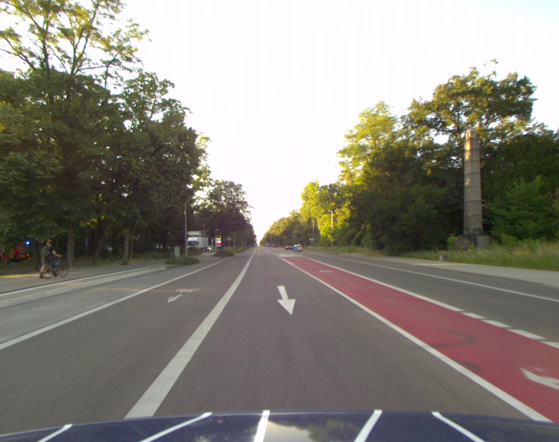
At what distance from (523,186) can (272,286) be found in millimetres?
25243

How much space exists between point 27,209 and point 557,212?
3866 cm

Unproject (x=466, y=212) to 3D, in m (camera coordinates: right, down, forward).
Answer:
(17.78, -0.69, 32.47)

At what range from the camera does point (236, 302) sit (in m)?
9.26

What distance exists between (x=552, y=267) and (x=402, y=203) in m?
15.1

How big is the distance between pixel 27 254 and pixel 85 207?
29621 millimetres

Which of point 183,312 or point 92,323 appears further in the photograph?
point 183,312

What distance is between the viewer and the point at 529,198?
27799 millimetres

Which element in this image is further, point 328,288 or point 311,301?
point 328,288

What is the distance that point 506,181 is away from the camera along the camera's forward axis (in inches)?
1201

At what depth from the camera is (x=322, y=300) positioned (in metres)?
9.28

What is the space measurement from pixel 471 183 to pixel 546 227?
7.02 metres

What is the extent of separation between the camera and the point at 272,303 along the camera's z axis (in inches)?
354

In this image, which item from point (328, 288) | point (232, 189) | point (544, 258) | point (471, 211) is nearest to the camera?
point (328, 288)

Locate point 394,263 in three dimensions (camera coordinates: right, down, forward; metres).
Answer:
(9.17, 3.46, 26.72)

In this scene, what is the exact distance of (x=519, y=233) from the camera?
91.7 feet

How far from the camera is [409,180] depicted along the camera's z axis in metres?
33.2

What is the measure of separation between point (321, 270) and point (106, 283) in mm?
11563

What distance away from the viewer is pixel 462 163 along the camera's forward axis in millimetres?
36363

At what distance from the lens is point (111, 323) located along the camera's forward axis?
722 cm

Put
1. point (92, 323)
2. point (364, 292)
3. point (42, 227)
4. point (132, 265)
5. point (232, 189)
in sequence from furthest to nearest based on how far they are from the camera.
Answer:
point (232, 189) → point (132, 265) → point (42, 227) → point (364, 292) → point (92, 323)

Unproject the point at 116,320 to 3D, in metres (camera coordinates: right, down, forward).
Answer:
(-3.88, 2.37, 7.54)

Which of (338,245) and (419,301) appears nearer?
(419,301)
